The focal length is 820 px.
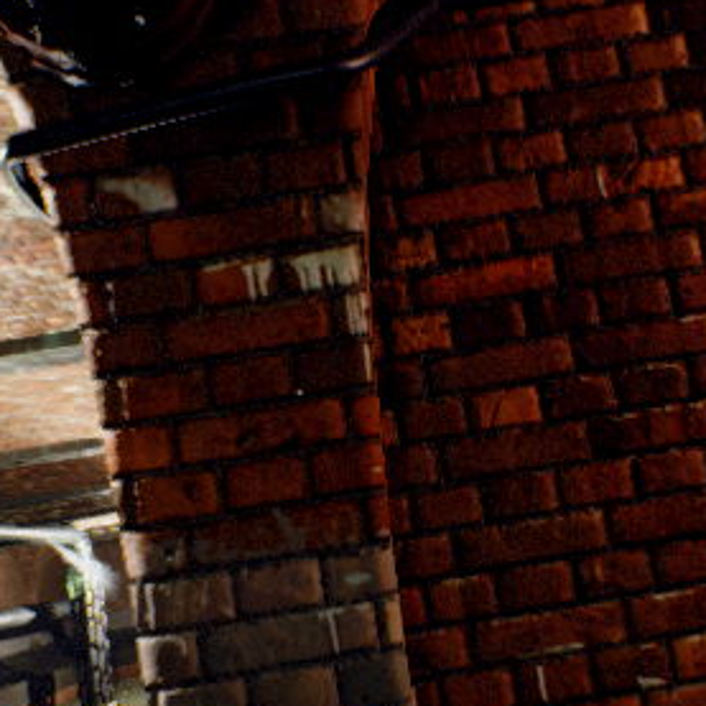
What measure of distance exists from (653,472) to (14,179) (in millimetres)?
1384

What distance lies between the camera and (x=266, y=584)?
1.42 meters

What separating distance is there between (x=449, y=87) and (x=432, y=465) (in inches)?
33.1

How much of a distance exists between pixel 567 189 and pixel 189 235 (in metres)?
0.81

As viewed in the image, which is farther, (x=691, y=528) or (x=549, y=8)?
(x=549, y=8)

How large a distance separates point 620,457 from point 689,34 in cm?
97

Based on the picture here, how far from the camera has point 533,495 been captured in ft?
5.33

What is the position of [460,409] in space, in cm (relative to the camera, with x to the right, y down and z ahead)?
(23, 12, 168)

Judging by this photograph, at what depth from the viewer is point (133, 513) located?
57.3 inches

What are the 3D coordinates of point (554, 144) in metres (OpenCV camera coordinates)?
(0.45, -0.45, 1.80)

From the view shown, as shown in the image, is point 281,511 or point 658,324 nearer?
point 281,511

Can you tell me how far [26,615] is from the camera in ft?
82.7

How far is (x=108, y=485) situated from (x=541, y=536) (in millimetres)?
16427

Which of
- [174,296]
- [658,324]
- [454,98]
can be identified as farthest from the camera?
[454,98]

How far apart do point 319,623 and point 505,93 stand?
120cm

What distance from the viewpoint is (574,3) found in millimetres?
1881

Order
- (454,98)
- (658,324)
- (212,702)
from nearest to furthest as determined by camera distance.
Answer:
(212,702), (658,324), (454,98)

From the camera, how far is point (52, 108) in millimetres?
1562

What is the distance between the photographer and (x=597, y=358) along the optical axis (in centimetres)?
168

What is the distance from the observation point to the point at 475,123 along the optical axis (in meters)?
1.83

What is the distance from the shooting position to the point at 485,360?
5.57 feet

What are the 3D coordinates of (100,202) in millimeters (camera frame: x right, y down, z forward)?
(-455, -267, 1546)
